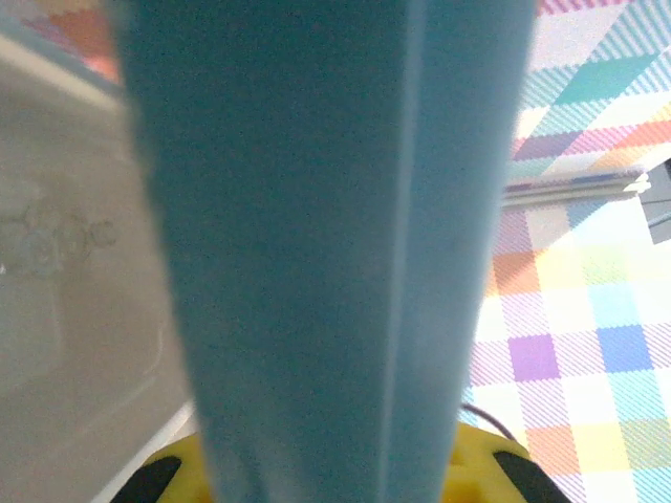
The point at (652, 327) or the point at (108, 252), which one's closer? The nearer one is the point at (108, 252).
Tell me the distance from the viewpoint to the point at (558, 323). Estimated at 32.9 inches.
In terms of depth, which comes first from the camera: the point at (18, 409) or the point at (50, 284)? The point at (18, 409) is closer to the camera.
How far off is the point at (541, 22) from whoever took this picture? Depth: 16.1 inches.
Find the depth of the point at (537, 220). The point at (537, 220) sits about 34.9 inches away.
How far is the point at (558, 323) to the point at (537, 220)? It comes to 8.7 inches.
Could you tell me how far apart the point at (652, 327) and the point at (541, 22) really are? Around 27.7 inches, point to point.
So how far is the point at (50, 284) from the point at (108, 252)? Somewhere around 4.0 inches.
